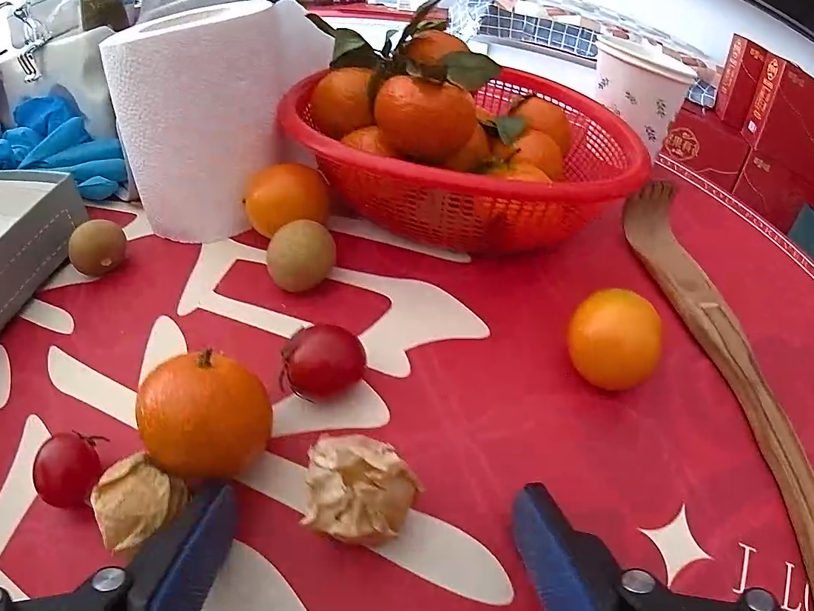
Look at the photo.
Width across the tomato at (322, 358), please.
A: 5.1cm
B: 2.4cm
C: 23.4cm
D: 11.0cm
B
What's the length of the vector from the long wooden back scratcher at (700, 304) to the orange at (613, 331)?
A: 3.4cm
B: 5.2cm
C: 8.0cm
C
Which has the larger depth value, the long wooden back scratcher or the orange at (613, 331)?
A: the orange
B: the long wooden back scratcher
B
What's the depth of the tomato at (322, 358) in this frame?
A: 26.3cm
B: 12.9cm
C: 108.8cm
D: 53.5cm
B
